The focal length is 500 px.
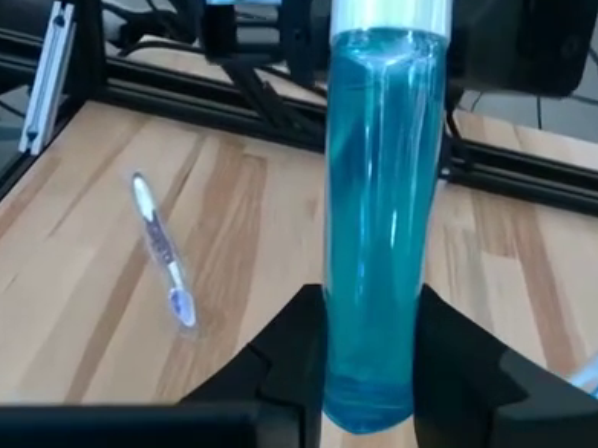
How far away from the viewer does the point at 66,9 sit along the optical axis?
0.493 metres

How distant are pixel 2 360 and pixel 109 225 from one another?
0.141m

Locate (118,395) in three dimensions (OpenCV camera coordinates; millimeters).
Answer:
(-123, 117, 342)

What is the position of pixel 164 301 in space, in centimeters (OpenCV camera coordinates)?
(-10.7, 6.2, 40.0)

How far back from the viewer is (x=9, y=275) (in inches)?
15.43

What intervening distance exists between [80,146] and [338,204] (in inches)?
19.16

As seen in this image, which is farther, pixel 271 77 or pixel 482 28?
pixel 271 77

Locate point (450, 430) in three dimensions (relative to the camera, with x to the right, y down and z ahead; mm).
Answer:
(22, 30, 72)

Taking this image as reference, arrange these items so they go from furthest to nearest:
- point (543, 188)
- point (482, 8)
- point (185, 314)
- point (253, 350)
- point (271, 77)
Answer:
1. point (271, 77)
2. point (543, 188)
3. point (185, 314)
4. point (482, 8)
5. point (253, 350)

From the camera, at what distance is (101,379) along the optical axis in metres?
0.347

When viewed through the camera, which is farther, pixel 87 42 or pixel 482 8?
pixel 87 42

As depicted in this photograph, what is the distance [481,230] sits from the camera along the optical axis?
534mm

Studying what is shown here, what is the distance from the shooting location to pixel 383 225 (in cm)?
8.7

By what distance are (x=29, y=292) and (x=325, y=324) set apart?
0.367 meters

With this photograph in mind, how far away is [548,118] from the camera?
2.692m

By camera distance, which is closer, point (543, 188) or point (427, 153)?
point (427, 153)

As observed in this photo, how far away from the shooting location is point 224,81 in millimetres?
605

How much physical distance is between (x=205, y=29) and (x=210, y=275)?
0.860 feet

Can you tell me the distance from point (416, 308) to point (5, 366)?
34.4 centimetres

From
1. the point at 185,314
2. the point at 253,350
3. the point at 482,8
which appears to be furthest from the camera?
the point at 185,314

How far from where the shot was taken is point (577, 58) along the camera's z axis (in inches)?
5.71

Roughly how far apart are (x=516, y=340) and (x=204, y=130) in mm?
390

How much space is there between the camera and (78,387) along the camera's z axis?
340 millimetres
